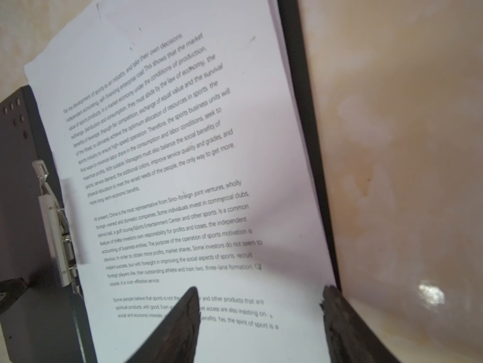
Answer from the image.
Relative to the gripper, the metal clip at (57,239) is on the left.
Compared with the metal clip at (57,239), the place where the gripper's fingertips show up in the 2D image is lower.
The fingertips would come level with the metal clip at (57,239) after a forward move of 7cm.
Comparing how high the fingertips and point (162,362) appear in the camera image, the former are higher.
